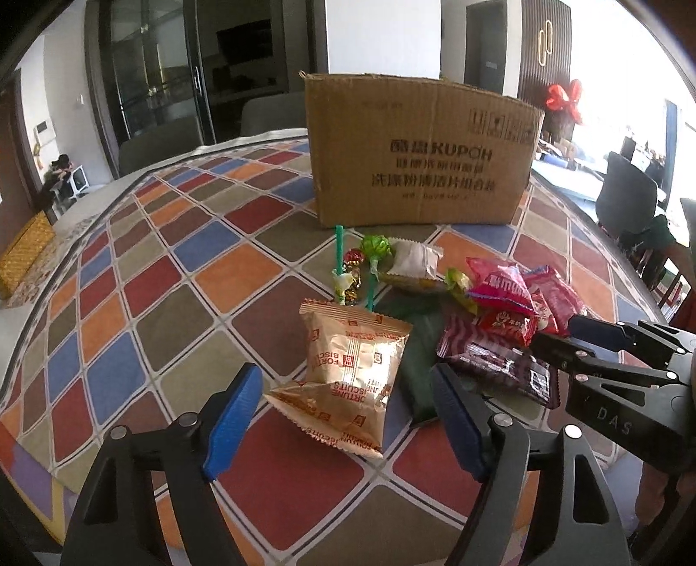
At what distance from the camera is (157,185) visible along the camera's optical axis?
44.1 centimetres

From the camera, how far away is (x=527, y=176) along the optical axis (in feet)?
0.71

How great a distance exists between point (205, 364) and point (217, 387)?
0.02m

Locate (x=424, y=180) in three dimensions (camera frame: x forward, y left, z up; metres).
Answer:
(0.226, -0.075, 0.108)

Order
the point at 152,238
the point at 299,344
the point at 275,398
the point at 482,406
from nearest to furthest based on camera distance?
the point at 482,406, the point at 275,398, the point at 299,344, the point at 152,238

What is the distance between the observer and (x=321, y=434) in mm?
119

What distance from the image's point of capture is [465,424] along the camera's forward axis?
0.07m

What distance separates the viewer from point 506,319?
167mm

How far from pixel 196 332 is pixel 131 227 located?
29.7 cm

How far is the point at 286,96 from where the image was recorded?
1.967 feet

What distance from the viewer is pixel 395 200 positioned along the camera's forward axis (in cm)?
24.4

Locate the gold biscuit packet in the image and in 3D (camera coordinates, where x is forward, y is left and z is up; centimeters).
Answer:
[353,370], at (12.4, -0.4, -3.5)

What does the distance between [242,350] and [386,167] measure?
191mm

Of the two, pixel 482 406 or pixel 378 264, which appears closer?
pixel 482 406

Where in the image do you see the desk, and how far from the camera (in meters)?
[174, 305], 0.206 meters

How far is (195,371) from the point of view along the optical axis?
0.16 metres

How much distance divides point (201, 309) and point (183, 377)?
0.06m

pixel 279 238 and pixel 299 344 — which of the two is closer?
pixel 299 344

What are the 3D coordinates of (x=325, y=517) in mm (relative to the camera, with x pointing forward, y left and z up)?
(102, 10, -113)
